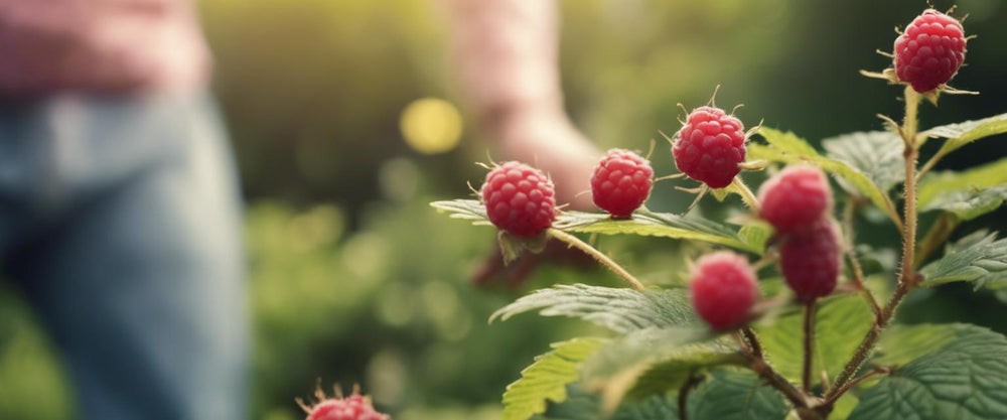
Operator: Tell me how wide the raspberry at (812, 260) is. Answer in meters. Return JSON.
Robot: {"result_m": 0.015}
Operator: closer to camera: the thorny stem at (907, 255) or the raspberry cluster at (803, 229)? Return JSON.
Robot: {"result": "raspberry cluster"}
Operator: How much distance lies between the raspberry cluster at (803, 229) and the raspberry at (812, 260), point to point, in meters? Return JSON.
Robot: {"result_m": 0.008}
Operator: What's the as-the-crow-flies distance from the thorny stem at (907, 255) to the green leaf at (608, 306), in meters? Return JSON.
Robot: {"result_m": 0.096}
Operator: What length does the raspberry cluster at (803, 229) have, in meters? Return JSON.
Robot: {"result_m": 0.033}
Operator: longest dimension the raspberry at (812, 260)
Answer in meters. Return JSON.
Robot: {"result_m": 0.021}
